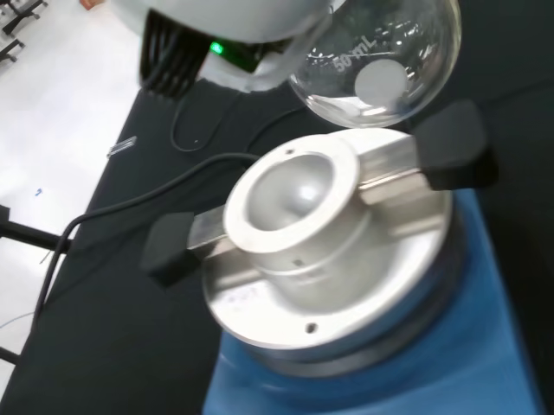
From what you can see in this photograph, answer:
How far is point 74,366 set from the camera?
0.462 meters

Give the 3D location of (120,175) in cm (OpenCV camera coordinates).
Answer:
(-19.9, -4.1, 66.7)

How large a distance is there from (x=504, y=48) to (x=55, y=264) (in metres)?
0.489

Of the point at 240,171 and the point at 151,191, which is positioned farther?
the point at 151,191

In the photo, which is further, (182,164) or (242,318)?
(182,164)

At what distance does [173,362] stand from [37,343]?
191 mm

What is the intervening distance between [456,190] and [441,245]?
0.067 m

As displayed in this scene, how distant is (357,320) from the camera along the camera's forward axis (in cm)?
22.8

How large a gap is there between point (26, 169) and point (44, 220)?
0.705 metres

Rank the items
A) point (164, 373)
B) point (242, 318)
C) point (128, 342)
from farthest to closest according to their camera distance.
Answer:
point (128, 342)
point (164, 373)
point (242, 318)

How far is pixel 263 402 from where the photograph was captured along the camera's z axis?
0.264 metres

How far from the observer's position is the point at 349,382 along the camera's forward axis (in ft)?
0.818

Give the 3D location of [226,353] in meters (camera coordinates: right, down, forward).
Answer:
(-0.030, 0.083, 0.303)

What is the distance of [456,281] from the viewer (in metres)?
0.250

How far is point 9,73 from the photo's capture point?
15.554 ft

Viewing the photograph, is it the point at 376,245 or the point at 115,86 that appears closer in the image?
the point at 376,245

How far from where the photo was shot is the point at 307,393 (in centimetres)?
25.7

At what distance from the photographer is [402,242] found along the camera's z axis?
0.796ft

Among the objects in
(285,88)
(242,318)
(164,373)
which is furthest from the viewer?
(285,88)

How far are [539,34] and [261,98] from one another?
0.290 meters

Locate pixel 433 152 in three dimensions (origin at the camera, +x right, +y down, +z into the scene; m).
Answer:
(0.067, -0.024, 0.231)

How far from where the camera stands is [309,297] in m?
0.250

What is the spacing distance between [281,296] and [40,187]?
298.2 centimetres
